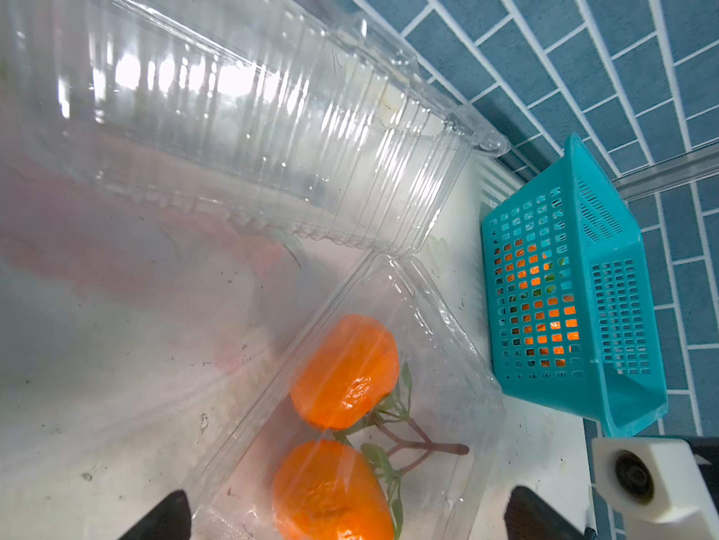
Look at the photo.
Prompt: Which side of centre, left or right, is the only one the part of the container at pixel x=223, y=79 is absent from?
Response: right

Prompt: To get the container at pixel x=223, y=79 more centred, should the arm rotate the camera a bit left?
Response: yes

